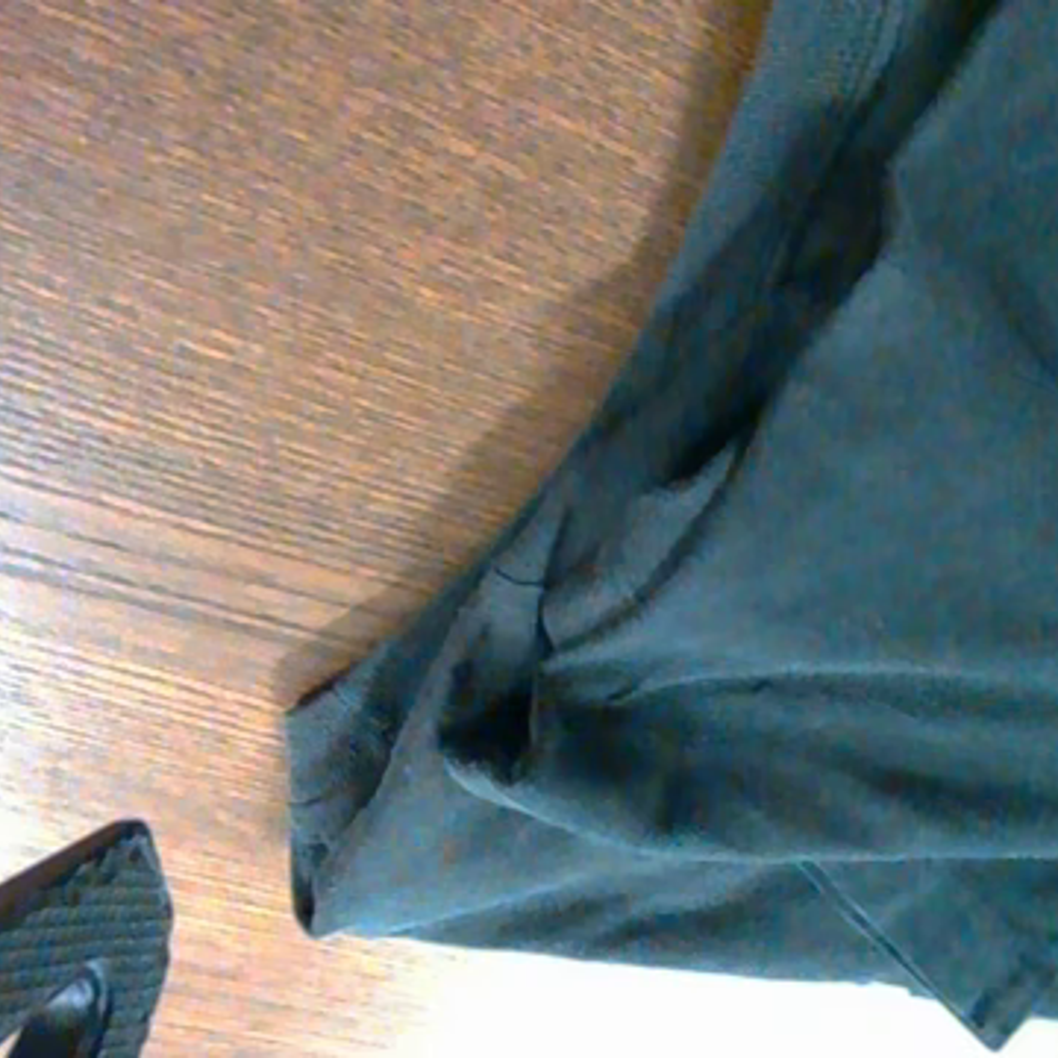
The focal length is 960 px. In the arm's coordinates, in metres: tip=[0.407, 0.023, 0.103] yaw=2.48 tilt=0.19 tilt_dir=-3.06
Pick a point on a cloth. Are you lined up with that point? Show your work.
Cloth: pixel (1038, 530)
Where the gripper would land: (561, 542)
Offset right in the image ≈ 0.096 m
Offset up in the image ≈ 0.002 m
Image right, in the arm's axes = (cos(yaw), sin(yaw)) = (cos(2.48), sin(2.48)) = (-0.789, 0.614)
Image up, in the arm's axes = (-sin(yaw), cos(yaw)) = (-0.614, -0.789)
Move = offset right × image right + offset up × image up = 0.096 × (-0.789, 0.614) + 0.002 × (-0.614, -0.789) = (-0.077, 0.057) m
Target = tip + move = (0.407, 0.023) + (-0.077, 0.057) = (0.330, 0.080) m
Length of the move = √((-0.077)² + 0.057²) = 0.096 m
Lined up (within 0.02 m)? 0.096 ≥ 0.02, so no
